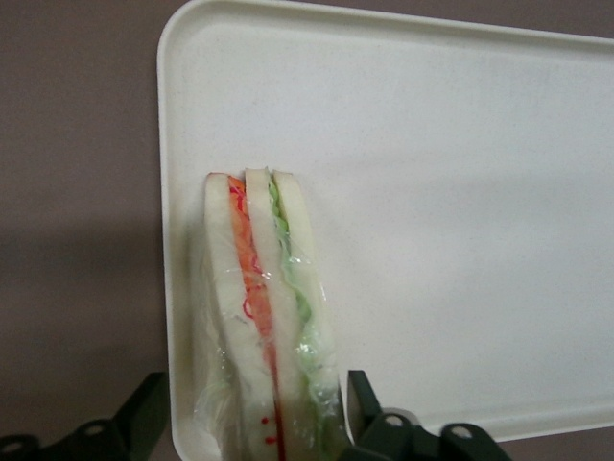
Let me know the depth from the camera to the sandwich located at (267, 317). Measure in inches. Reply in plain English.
Seen from the camera, the sandwich located at (267, 317) lies at a depth of 5.6 in.

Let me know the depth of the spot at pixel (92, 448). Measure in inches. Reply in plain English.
Seen from the camera, the spot at pixel (92, 448) lies at a depth of 3.7 in.

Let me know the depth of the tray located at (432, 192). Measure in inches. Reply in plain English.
Seen from the camera, the tray located at (432, 192) lies at a depth of 9.2 in.

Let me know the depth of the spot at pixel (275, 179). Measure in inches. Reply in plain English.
Seen from the camera, the spot at pixel (275, 179) lies at a depth of 8.1 in.

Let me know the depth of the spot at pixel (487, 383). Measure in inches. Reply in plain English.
Seen from the camera, the spot at pixel (487, 383) lies at a depth of 10.3 in.

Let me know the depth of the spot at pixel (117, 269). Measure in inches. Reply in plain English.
Seen from the camera, the spot at pixel (117, 269) lies at a depth of 8.1 in.

